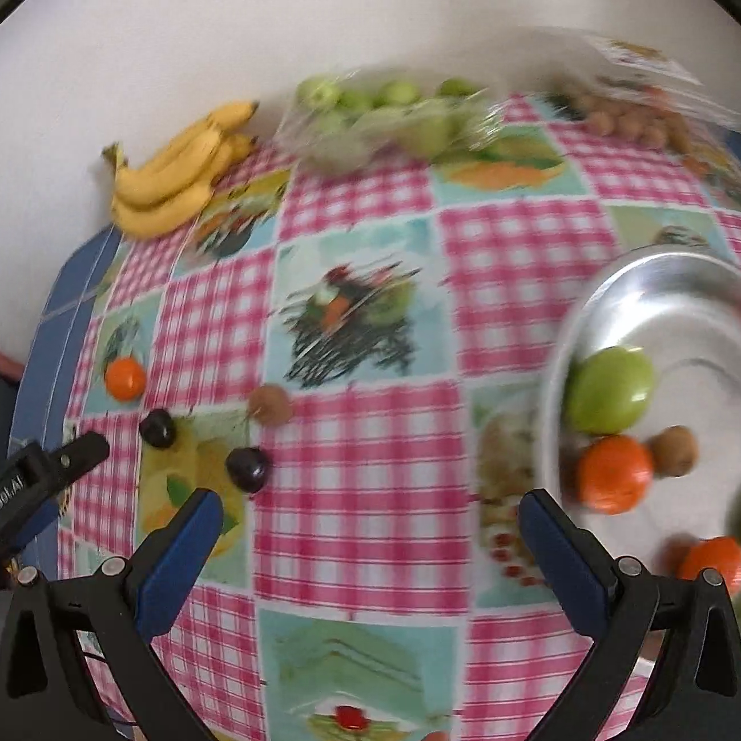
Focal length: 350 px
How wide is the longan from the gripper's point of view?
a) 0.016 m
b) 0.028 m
b
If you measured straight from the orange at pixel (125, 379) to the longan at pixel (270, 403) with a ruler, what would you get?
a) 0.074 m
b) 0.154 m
b
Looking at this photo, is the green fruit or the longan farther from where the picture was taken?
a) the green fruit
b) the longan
b
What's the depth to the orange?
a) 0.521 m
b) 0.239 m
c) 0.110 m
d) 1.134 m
b
